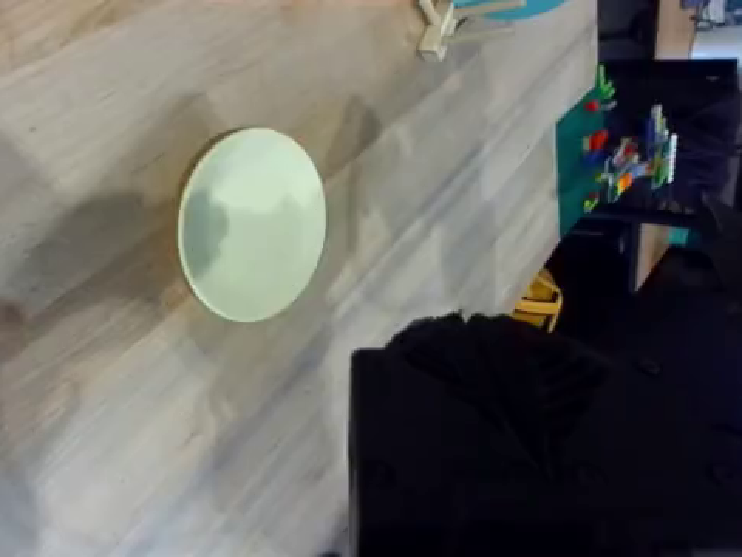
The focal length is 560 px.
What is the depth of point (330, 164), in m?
0.384
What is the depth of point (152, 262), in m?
0.294
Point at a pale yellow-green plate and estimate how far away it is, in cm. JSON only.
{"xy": [254, 214], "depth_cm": 33.4}
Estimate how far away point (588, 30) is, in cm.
69.9
